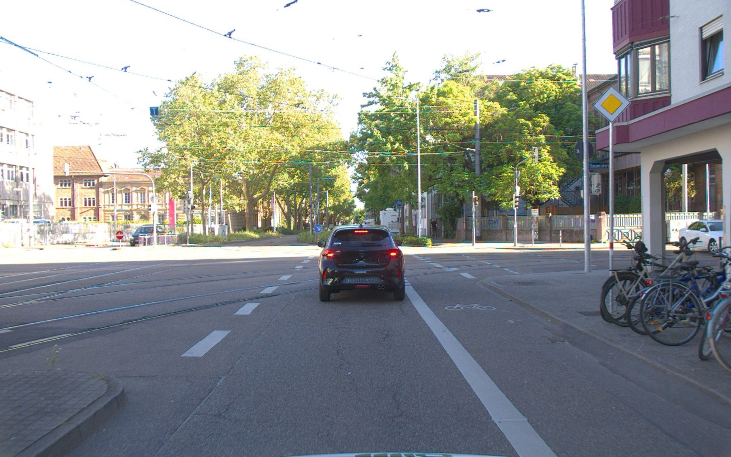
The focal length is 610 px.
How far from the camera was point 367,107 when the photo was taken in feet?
156

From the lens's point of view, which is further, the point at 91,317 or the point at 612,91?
the point at 91,317

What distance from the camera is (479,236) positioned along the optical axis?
46087 millimetres

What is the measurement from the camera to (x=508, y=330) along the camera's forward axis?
28.5 ft

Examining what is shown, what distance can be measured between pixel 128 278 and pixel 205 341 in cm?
1183

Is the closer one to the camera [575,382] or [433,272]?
[575,382]

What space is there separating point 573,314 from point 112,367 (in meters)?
6.55

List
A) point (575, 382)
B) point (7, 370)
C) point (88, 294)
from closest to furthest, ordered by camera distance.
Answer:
point (575, 382)
point (7, 370)
point (88, 294)

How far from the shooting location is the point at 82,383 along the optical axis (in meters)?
5.44

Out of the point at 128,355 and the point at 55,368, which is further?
the point at 128,355

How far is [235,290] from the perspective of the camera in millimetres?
14307

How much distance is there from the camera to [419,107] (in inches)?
1833

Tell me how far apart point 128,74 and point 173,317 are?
798cm

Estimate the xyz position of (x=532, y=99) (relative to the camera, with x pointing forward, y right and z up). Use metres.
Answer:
(55.47, 14.49, 10.72)

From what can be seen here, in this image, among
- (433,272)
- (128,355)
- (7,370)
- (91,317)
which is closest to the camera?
(7,370)

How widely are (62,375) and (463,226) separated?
43726mm

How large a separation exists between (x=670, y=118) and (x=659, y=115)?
1.85 feet

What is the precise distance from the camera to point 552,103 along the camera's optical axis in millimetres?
56612

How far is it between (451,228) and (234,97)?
34.7 meters

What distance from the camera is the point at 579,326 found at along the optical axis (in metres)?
8.67

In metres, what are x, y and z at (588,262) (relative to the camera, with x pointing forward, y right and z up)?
(21.81, 7.69, -1.27)

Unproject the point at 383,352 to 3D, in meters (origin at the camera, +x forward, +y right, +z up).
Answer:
(7.32, 0.14, -1.44)

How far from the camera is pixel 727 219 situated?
13627 millimetres
